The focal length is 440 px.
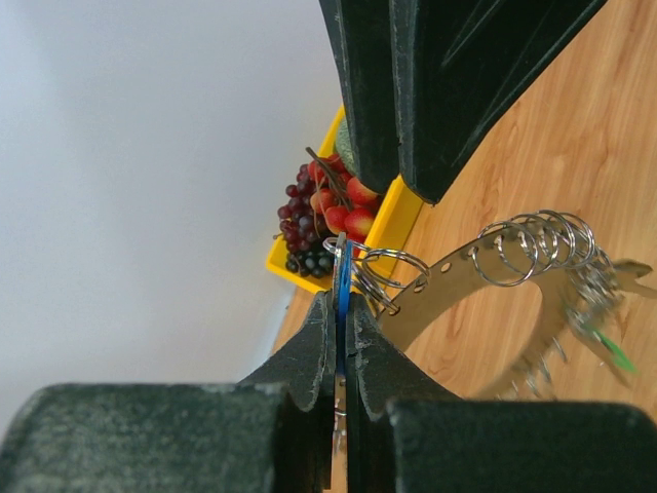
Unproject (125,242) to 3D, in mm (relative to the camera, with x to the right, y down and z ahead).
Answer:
(-286, -5, 636)

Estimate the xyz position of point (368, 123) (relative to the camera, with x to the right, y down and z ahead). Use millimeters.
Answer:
(14, -42, 152)

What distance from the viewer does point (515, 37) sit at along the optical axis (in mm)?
124

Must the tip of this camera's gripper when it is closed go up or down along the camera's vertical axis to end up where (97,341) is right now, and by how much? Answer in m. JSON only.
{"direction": "down", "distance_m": 0.112}

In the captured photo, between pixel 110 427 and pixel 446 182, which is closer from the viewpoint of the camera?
pixel 110 427

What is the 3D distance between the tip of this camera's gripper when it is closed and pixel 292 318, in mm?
588

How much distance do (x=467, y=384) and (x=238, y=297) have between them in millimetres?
417

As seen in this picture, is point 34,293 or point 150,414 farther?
point 34,293

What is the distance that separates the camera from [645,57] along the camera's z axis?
41.3 centimetres

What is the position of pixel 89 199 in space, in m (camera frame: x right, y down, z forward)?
(-0.323, -0.063, 0.612)

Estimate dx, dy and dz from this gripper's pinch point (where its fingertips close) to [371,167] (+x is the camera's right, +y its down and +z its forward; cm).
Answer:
(1.1, -4.7, 0.8)

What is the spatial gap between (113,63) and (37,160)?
0.167 metres

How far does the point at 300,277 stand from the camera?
0.660 meters

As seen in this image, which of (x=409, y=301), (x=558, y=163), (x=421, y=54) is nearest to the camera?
(x=421, y=54)

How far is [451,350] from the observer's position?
0.450 m

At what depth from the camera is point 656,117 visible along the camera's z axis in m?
0.379

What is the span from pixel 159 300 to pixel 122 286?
5.5cm

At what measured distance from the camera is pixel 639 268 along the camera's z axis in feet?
1.112

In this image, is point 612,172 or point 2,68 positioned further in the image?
point 2,68

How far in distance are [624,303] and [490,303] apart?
0.122 metres

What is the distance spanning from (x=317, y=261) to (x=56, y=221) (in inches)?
13.76

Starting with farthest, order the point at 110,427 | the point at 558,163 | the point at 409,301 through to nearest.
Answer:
1. the point at 558,163
2. the point at 409,301
3. the point at 110,427

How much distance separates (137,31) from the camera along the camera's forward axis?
2.084 ft

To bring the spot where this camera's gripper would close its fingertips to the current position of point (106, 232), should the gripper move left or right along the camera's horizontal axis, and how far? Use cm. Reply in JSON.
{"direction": "left", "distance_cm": 31.1}

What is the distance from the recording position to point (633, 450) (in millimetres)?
31

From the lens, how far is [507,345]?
1.318 ft

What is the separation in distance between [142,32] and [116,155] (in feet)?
0.592
